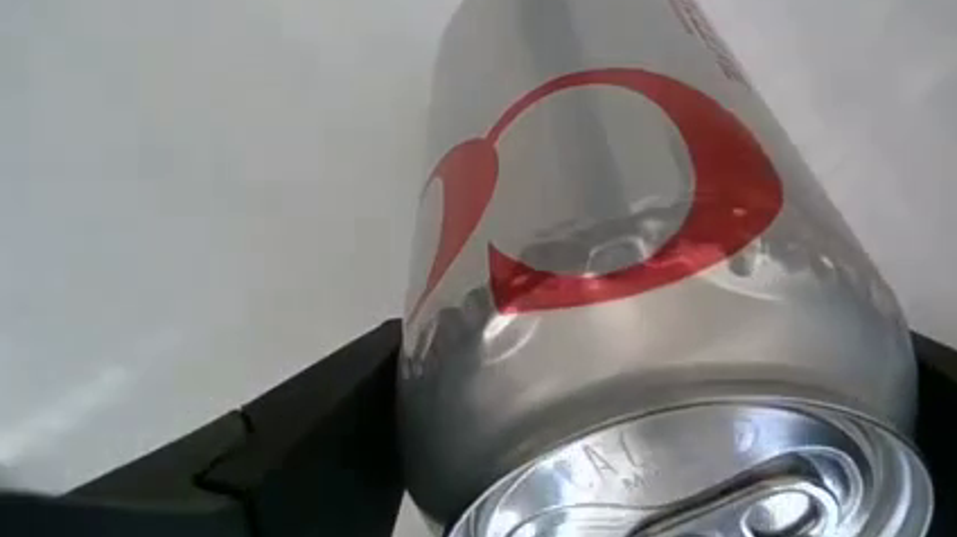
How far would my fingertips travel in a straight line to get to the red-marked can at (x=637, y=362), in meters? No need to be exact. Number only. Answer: 0.04
